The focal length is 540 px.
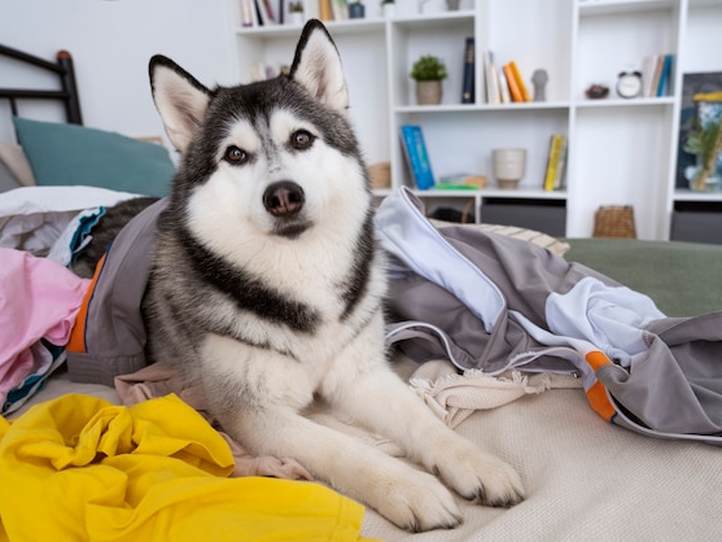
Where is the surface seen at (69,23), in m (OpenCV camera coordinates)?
(-1.56, -1.32, 2.87)

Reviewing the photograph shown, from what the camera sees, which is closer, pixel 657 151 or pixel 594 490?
pixel 594 490

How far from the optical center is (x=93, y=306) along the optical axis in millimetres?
1336

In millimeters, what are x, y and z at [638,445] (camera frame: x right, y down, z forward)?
(494, 311, 955)

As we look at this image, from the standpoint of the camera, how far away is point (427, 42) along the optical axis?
3731 mm

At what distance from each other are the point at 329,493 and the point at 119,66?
3.11 m

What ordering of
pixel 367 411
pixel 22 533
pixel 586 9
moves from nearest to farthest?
1. pixel 22 533
2. pixel 367 411
3. pixel 586 9

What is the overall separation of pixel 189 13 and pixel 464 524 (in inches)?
140

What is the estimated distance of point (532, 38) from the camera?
3.53 metres

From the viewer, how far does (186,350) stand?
1254mm

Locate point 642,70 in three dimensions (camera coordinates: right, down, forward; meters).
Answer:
(1.76, -1.25, 3.36)

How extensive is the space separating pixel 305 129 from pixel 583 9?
2.77 m

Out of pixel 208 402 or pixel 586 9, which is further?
pixel 586 9

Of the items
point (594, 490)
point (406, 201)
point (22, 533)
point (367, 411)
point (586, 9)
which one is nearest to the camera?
point (22, 533)

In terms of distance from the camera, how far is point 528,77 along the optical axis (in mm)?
3578

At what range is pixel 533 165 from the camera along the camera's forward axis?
148 inches

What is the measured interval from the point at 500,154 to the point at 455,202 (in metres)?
0.51

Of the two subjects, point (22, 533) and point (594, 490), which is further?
point (594, 490)

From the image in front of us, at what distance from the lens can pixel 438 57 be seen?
3.67 m

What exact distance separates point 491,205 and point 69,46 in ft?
8.66

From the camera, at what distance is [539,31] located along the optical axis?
350cm

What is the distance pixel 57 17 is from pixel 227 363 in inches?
103

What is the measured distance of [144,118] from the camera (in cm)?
324
